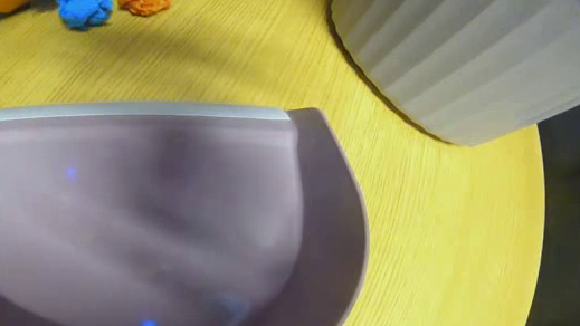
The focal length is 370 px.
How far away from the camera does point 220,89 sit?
8.49 inches

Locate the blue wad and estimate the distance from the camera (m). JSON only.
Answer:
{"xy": [85, 7], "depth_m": 0.185}

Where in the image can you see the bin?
[472, 29]

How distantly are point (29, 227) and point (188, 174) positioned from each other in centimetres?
8.2

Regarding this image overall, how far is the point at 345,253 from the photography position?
0.155 m

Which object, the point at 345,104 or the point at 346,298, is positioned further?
the point at 345,104

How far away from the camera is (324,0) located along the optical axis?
1.026 ft

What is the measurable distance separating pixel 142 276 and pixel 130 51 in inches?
6.25

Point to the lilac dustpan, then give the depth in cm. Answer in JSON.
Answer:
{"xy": [125, 241], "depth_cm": 14.5}

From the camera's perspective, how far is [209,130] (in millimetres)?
177

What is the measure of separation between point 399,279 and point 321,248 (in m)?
0.082

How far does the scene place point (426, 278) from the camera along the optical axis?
0.224 m

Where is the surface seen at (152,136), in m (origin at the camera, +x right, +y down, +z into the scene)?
(-0.065, -0.015, 0.164)

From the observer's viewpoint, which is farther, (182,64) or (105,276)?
(182,64)

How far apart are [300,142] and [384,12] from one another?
12.7cm

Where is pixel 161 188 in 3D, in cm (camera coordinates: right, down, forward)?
(-6.0, 1.3, 16.0)

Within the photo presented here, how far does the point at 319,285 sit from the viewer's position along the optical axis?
5.98 inches

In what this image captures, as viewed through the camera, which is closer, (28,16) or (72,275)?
(72,275)

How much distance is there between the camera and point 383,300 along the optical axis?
0.202 meters

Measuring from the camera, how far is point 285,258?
171mm
